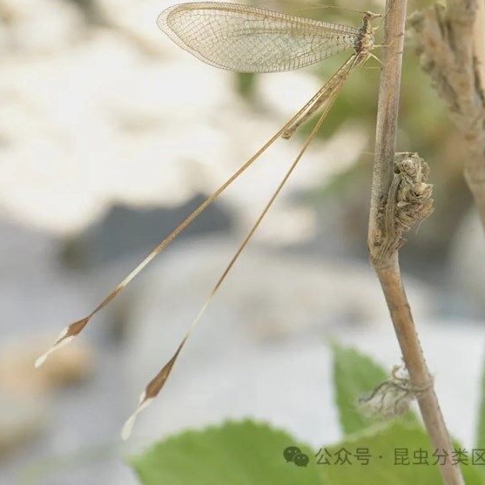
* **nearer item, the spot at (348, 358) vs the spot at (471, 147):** the spot at (471, 147)
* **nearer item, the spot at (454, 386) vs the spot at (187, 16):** the spot at (187, 16)
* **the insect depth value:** 20.2 centimeters
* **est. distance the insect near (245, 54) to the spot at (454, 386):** 14.2 centimeters
